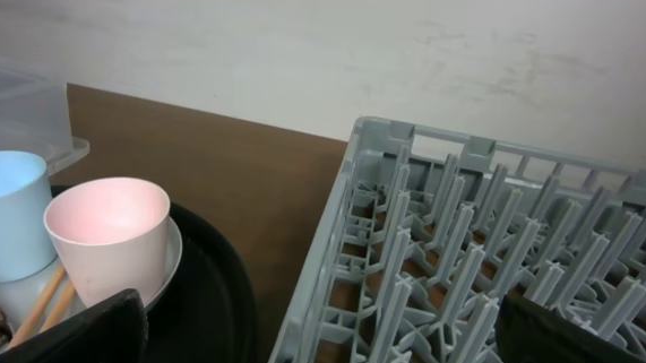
Operator: So is the small pink cup at (104,217) left of the fingers, or right of them? Tell me briefly.
Robot: For the small pink cup at (104,217), it's left.
Operator: In this picture, how far from the camera is the small pink cup at (104,217)? Round it. Tell me briefly.
Robot: 11 inches from the camera.
